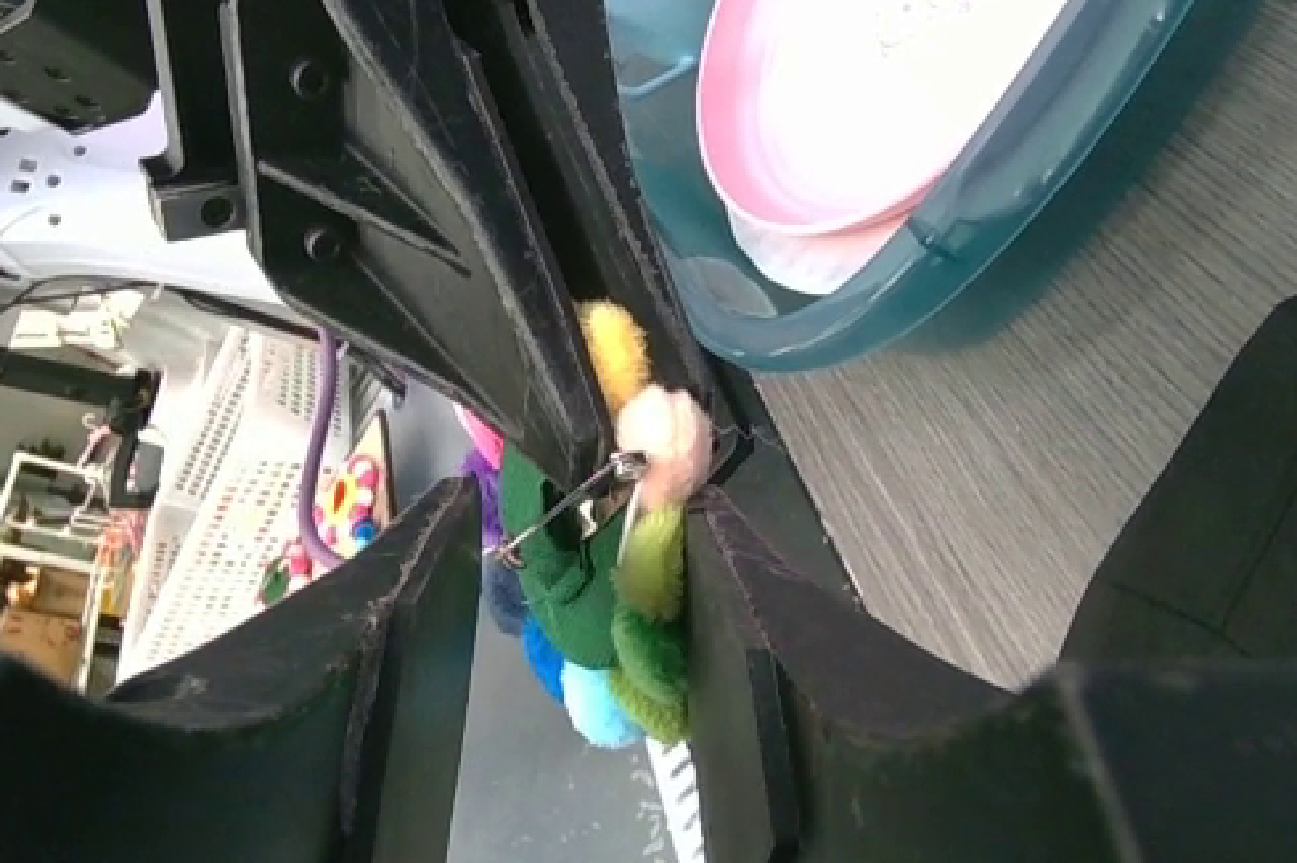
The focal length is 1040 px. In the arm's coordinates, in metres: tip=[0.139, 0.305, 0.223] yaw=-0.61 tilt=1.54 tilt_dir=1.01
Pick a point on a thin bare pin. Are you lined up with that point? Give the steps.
Thin bare pin: at (626, 469)
Where the gripper would land if lowered straight down: (572, 502)
Error right in the picture ≈ 0.014 m
Error up in the picture ≈ -0.001 m
Picture right, in the arm's axes = (cos(yaw), sin(yaw)) = (cos(-0.61), sin(-0.61)) = (0.820, -0.573)
Picture up, in the arm's axes = (-sin(yaw), cos(yaw)) = (0.573, 0.820)
Move = error right · picture right + error up · picture up = 0.014 · (0.820, -0.573) + (-0.001) · (0.573, 0.820) = (0.011, -0.009) m
Target = tip + move = (0.139, 0.305) + (0.011, -0.009) = (0.150, 0.296) m
Length of the move = √(0.011² + (-0.009)²) = 0.014 m
Lined up (within 0.02 m)? 0.014 < 0.02, so yes
